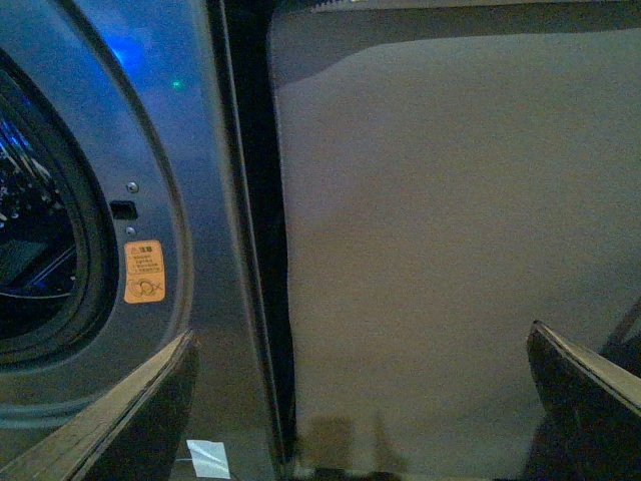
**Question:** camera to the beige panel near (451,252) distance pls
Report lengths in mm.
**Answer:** It's roughly 310mm from the lens.

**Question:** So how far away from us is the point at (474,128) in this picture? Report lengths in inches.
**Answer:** I'd say 10.2in.

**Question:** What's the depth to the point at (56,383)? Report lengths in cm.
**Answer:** Estimated at 39.4cm.

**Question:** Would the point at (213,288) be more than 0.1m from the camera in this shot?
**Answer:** yes

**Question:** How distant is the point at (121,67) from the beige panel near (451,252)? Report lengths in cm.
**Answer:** 25.7cm or so.

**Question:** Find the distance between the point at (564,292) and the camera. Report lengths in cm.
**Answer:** 32.7cm.

